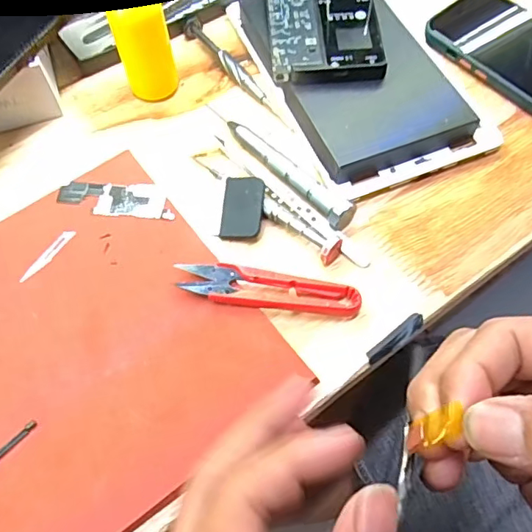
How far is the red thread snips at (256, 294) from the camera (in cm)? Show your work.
Edge pixels: (180, 282), (361, 307)
Real size across the view ≈ 10.2 cm
Size in pixels = √((361 − 180)² + (307 − 282)²) = 183 px
Focal length ≈ 530 px
Distance = focal length × real size / size in pixels = 530 × 10.2 / 183 = 29.5 cm
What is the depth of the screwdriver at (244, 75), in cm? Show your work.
Edge pixels: (188, 18), (293, 131)
Real size across the view ≈ 11.2 cm
Size in pixels = √((293 − 188)² + (131 − 18)²) = 154 px
Distance = focal length × real size / size in pixels = 530 × 11.2 / 154 = 38.5 cm
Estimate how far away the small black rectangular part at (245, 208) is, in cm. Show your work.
Edge pixels: (247, 177), (238, 240)
Real size across the view ≈ 3.9 cm
Size in pixels = √((247 − 238)² + (240 − 177)²) = 64 px
Distance = focal length × real size / size in pixels = 530 × 3.9 / 64 = 32.3 cm
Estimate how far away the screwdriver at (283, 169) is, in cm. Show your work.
Edge pixels: (229, 120), (348, 225)
Real size across the view ≈ 10.1 cm
Size in pixels = √((348 − 229)² + (225 − 120)²) = 159 px
Distance = focal length × real size / size in pixels = 530 × 10.1 / 159 = 33.7 cm
